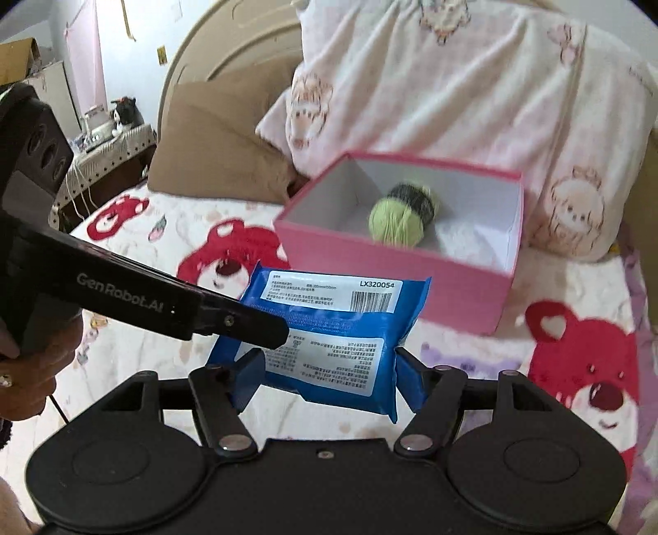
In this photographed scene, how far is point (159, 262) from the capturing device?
539mm

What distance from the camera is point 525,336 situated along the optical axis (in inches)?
11.67

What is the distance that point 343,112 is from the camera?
44.2 cm

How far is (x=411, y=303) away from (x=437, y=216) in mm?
369

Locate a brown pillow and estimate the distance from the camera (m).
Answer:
(214, 144), 0.612 m

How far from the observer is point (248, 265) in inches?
19.00

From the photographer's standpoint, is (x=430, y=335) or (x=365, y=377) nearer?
(x=365, y=377)

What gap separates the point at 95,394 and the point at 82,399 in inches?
1.24

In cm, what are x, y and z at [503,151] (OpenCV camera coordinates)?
(25.4, -18.8, 35.5)

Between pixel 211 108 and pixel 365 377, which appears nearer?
pixel 365 377

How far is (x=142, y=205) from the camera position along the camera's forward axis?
2.469ft

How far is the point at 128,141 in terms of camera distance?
3.817 ft

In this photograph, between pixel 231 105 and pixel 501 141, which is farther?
pixel 231 105

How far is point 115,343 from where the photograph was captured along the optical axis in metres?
0.40

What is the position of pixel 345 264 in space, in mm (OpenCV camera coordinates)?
(22, -21, 348)

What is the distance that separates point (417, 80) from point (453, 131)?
97 millimetres

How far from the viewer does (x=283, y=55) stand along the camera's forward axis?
1.797 ft

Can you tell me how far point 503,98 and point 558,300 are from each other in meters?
0.29
